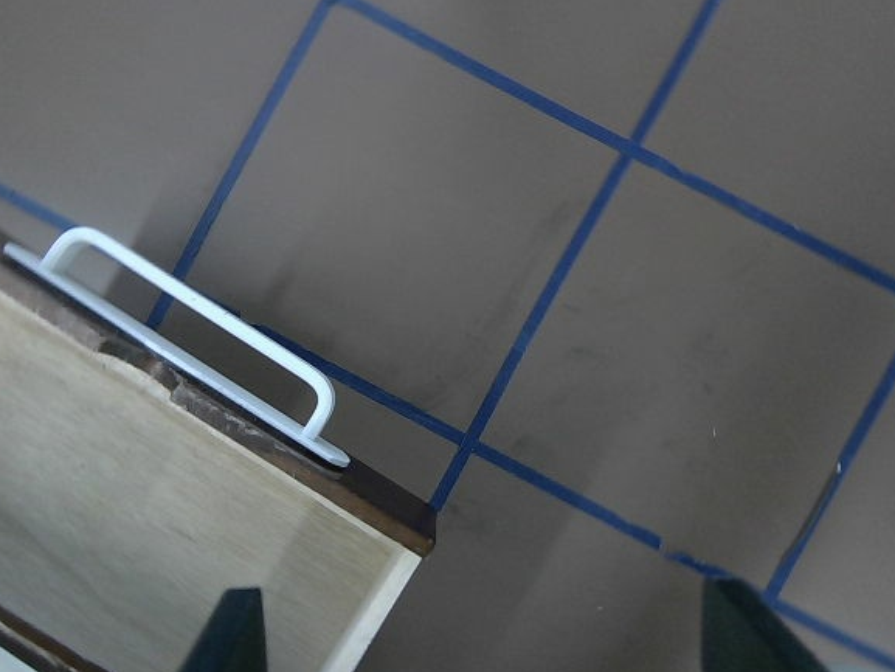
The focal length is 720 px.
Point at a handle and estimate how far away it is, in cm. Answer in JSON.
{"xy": [65, 249], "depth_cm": 36.9}
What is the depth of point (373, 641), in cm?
52.6
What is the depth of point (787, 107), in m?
0.506
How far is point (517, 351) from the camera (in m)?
0.518
